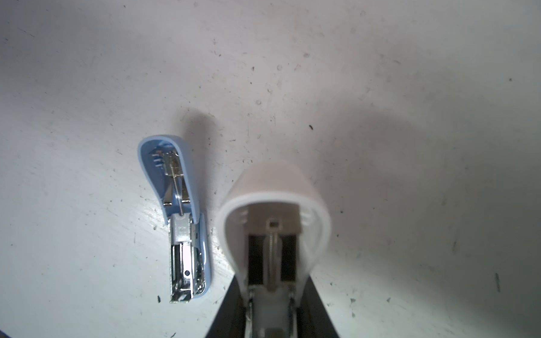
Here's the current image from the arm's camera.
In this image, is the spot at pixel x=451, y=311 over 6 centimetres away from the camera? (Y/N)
Y
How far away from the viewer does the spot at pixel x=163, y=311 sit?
16.0 centimetres
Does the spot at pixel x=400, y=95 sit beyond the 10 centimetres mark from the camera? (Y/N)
Y
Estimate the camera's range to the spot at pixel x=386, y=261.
14.8 centimetres
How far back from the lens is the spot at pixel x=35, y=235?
16.6 centimetres
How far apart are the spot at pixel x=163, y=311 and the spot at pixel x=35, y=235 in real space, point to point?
12.0 centimetres
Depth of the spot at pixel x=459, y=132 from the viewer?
14.4 centimetres
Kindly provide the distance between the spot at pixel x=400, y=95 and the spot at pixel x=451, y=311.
14.9 centimetres
